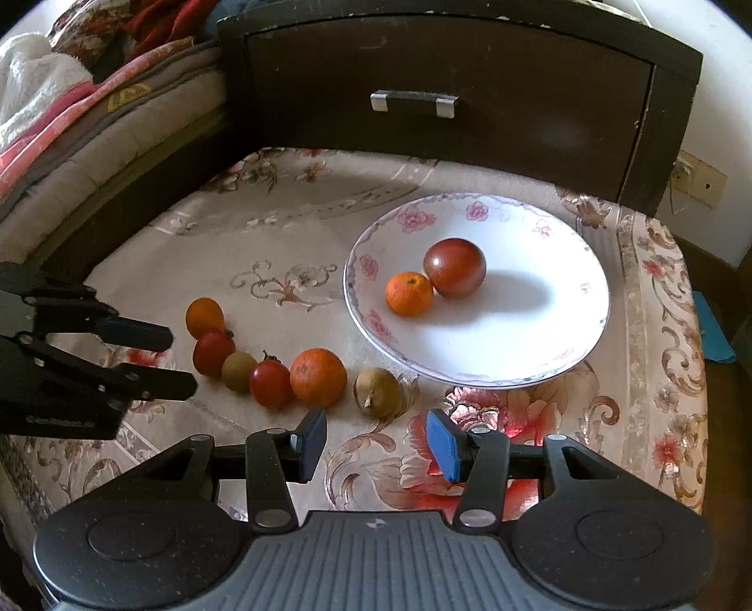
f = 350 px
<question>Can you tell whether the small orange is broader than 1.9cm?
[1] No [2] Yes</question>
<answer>2</answer>
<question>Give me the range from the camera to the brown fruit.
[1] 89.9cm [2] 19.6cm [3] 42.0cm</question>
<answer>2</answer>
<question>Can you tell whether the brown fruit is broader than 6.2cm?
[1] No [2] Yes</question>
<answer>1</answer>
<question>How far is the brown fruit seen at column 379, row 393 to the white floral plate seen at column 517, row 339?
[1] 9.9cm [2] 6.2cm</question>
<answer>1</answer>
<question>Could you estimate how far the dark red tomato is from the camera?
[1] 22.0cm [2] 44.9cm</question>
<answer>1</answer>
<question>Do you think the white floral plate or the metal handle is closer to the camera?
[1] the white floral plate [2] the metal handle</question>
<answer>1</answer>
